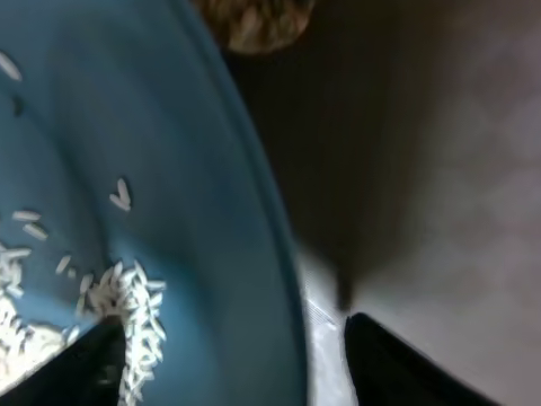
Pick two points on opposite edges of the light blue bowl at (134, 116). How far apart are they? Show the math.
True size ≈ 6.8 cm
Edges: (2, 240), (259, 142)
Apparent size = sqrt((259 - 2)^2 + (240 - 142)^2) = 275 px
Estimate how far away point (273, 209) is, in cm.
8.9
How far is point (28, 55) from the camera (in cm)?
7.5
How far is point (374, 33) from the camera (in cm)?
7.6
